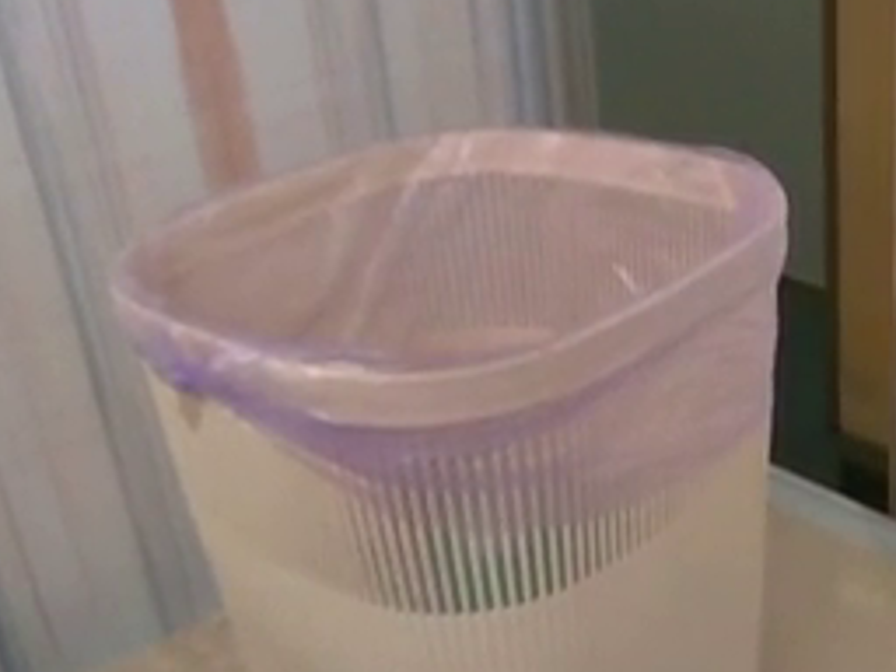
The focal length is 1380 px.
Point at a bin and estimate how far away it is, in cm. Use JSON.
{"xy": [470, 498], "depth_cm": 48.4}
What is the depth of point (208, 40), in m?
0.836
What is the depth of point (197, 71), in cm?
83.8
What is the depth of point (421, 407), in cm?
46.0
